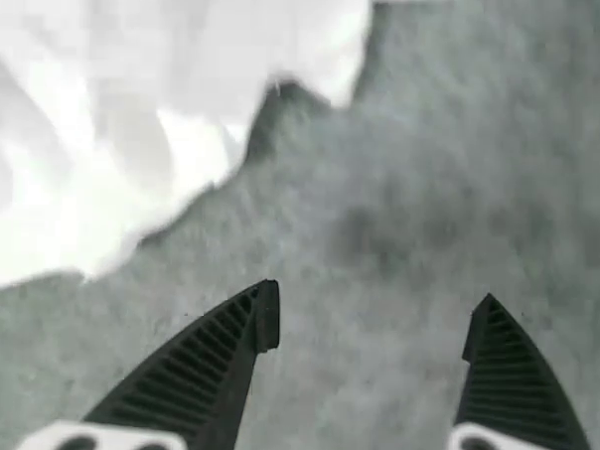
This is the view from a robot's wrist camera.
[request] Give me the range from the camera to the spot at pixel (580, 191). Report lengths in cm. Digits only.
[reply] 15.6
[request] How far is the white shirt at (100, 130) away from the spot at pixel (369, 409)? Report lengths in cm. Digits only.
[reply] 14.5
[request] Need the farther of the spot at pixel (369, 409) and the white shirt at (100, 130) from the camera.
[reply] spot at pixel (369, 409)
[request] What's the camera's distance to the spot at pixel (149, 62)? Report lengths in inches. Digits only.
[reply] 5.5
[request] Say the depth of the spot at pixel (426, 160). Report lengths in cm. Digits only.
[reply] 15.1
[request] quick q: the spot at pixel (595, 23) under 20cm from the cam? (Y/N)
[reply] Y
